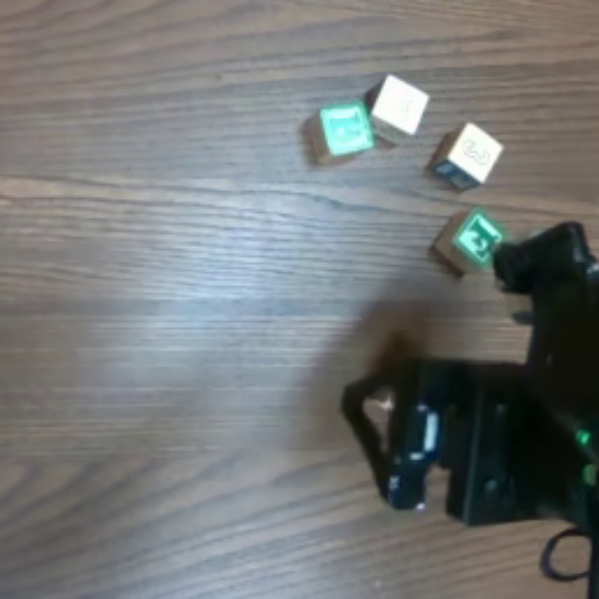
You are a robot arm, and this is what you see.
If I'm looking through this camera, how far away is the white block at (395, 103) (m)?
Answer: 0.474
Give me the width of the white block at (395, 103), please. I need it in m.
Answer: 0.037
